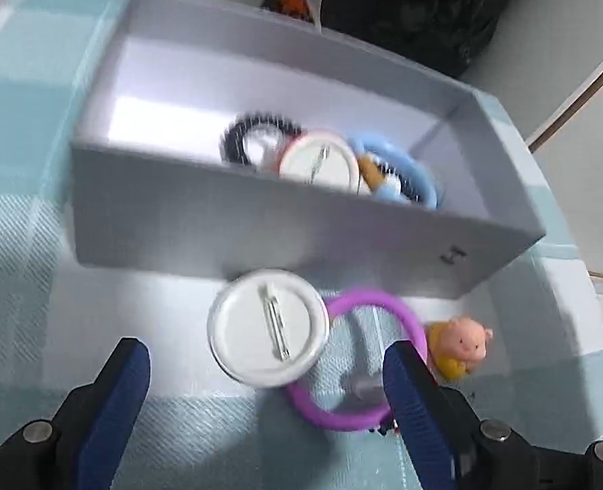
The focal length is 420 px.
Is the gap between the camera and the spot at pixel 42,417 smaller than 9 in? Yes.
How far away does the spot at pixel 530,375 sit from the point where this was shot? Answer in inches. 7.9
Looking at this photo, what's the depth of the spot at pixel 113,171? Answer in inches. 3.9
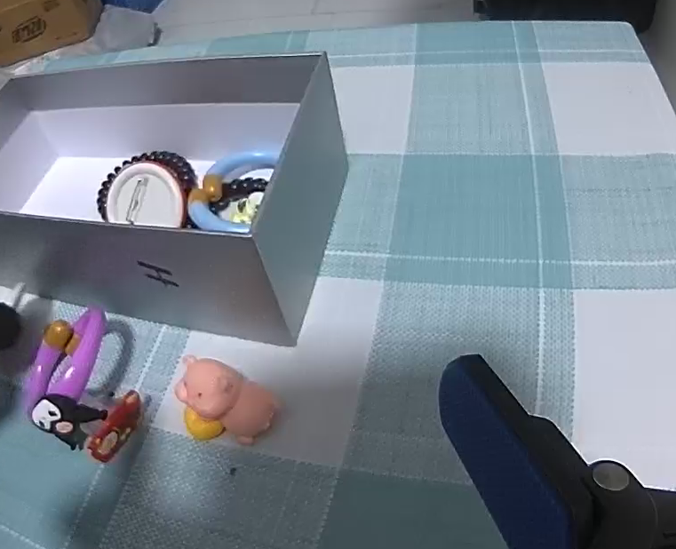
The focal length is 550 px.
Is the gap between the camera and the spot at pixel 480,226 smaller than 16 in? Yes.
How far away does the spot at pixel 377,505 sit from the point where this was shot? Answer in inches. 6.4
Looking at this photo, what's the depth of the spot at pixel 273,251? Answer in inches. 6.6
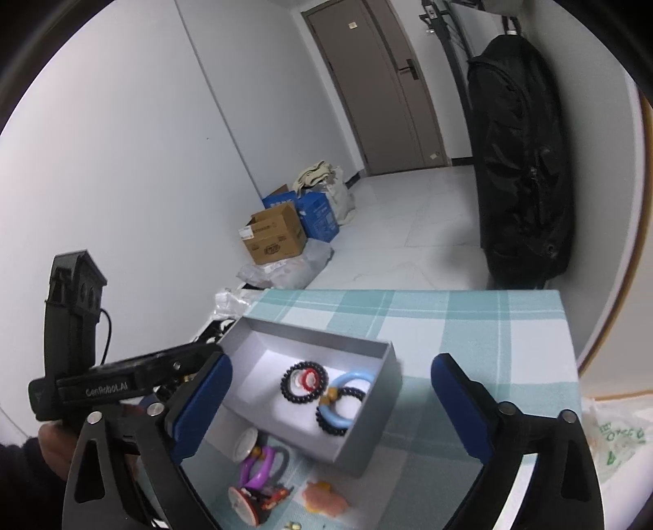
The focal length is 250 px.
Is the gap between the camera and the spot at pixel 352,352 smaller than 3.8 in? No.
How far away does the spot at pixel 388,82 sit from the point where this was shot? Answer in inches. 65.9
Looking at this photo, what's the depth of the spot at pixel 134,216? Answer in inches. 29.8
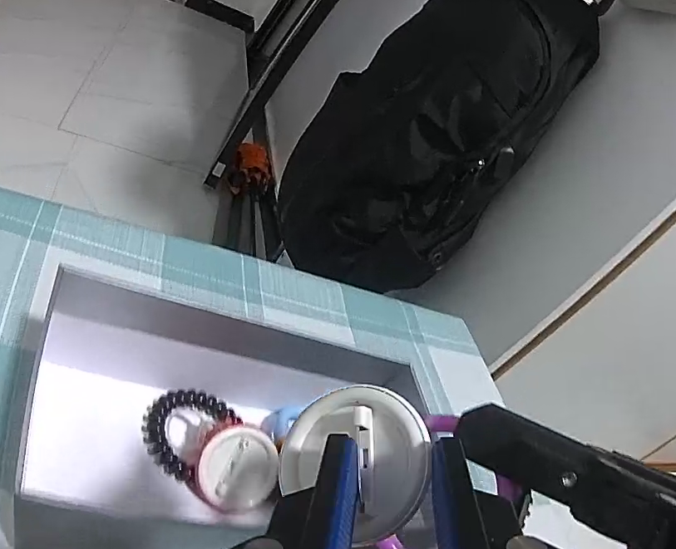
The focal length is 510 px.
Is the gap between the camera and the spot at pixel 456,469 smaller than 3 in? No.
How far away does the spot at pixel 247,152 sit from the point where this was shot? Answer in inches. 47.8
Looking at this photo, what's the depth of the spot at pixel 283,135? Answer in inches. 51.2
